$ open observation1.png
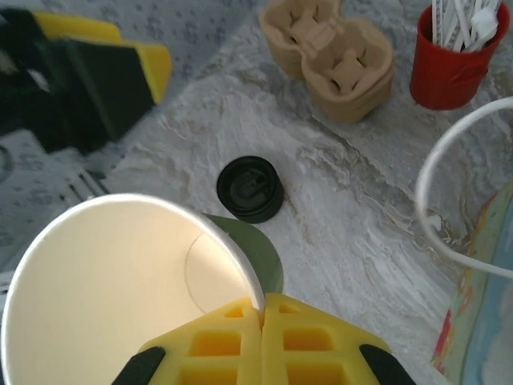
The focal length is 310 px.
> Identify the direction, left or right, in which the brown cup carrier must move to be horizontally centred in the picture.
left
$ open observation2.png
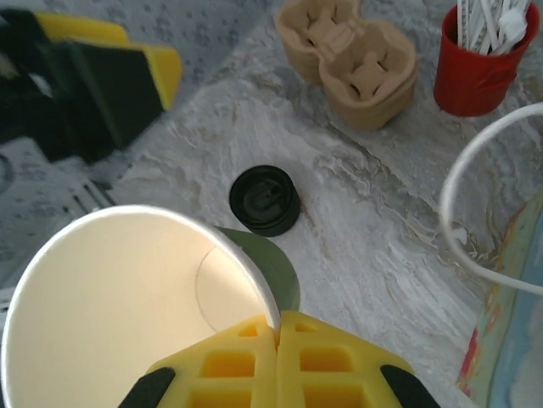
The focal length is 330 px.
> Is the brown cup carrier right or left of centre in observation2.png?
right
